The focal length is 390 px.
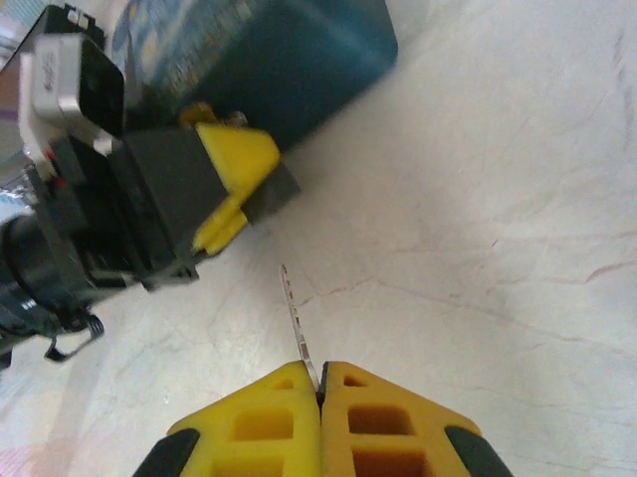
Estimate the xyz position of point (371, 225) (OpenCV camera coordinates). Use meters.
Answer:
(0.030, -0.008, 0.201)

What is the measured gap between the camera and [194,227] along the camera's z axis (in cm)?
17.3

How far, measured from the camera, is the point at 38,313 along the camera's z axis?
7.18 inches

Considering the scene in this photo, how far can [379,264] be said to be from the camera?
0.20 m

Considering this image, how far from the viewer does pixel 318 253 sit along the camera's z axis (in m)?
0.22

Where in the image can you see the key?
[296, 323]

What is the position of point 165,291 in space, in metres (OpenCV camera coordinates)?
(-0.123, 0.043, 0.324)

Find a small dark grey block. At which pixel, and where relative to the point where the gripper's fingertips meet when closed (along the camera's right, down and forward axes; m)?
(271, 195), offset (-0.023, -0.058, 0.106)

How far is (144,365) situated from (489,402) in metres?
0.28

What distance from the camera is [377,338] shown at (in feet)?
0.62

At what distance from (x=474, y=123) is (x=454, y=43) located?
44mm

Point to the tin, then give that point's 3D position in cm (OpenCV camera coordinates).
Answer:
[289,60], at (-1.1, -8.2, 17.8)

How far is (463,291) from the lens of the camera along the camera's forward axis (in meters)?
0.17

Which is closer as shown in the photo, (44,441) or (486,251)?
(486,251)

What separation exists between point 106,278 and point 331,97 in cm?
14.0

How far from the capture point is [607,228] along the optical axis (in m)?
0.14

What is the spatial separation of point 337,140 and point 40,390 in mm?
515

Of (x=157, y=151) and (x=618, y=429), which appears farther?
(x=157, y=151)

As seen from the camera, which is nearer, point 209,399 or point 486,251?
point 486,251

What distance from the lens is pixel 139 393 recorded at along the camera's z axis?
12.95 inches
